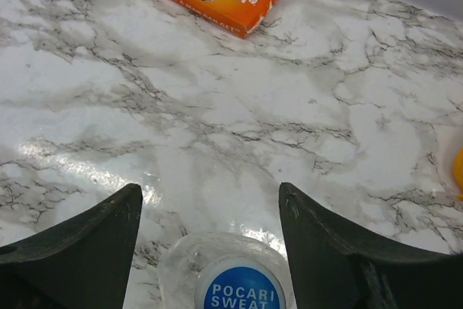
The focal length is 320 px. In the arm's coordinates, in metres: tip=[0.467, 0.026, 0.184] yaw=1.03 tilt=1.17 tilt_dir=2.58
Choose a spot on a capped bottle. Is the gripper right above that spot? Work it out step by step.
Capped bottle: at (178, 277)
Spot straight below the gripper: (210, 220)
Offset right in the image ≈ -0.030 m
Offset up in the image ≈ -0.052 m
Image right, in the arm's axes = (cos(yaw), sin(yaw)) = (cos(1.03), sin(1.03)) = (0.515, 0.857)
Image up, in the arm's axes = (-sin(yaw), cos(yaw)) = (-0.857, 0.515)
Move = offset right × image right + offset up × image up = -0.030 × (0.515, 0.857) + (-0.052) × (-0.857, 0.515) = (0.029, -0.052) m
Goal = tip + move = (0.467, 0.026) + (0.029, -0.052) = (0.496, -0.026) m
Length of the move = √(0.029² + (-0.052)²) = 0.060 m
Lined up (within 0.02 m)? 0.060 ≥ 0.02, so no
